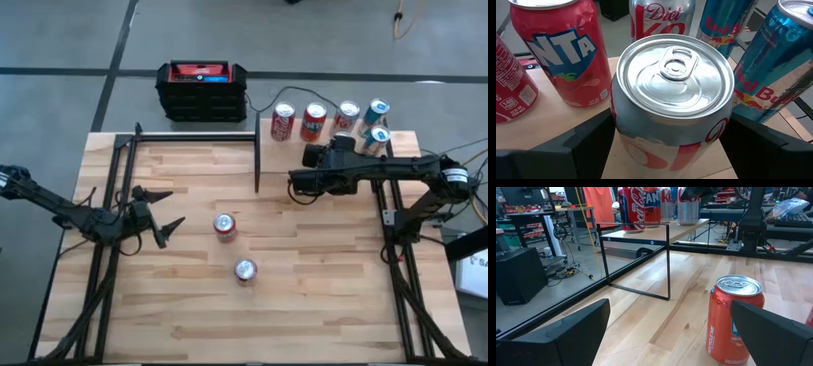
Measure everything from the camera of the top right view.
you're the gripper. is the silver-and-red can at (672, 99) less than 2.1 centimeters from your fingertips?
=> No.
